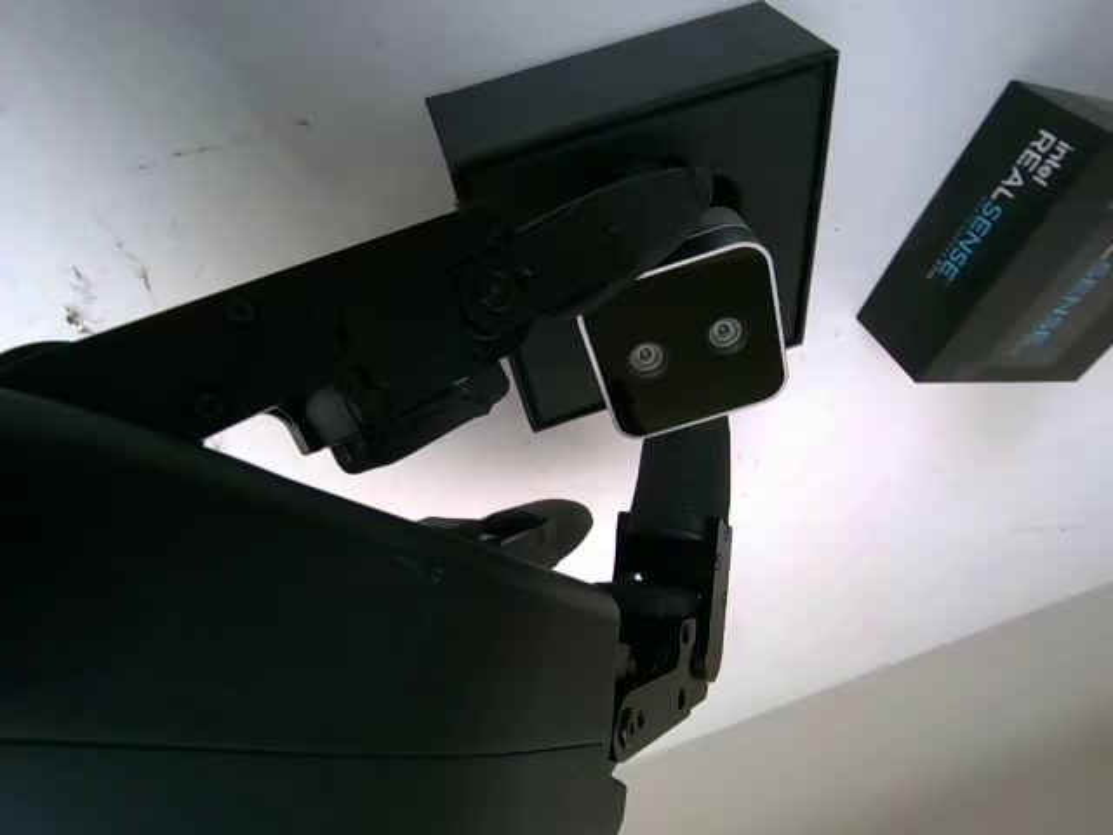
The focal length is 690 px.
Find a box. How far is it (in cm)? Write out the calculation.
Position in the image: (995, 294)
Edge pixels: (986, 122), (986, 380)
Size in pixels = 380 - 122 = 258 px
Real size ≈ 9.3 cm
Distance from the camera = focal length * real size / size in pixels = 690 * 9.3 / 258 = 24.9 cm
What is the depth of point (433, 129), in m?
0.158
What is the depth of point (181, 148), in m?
0.157
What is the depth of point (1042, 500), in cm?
39.2
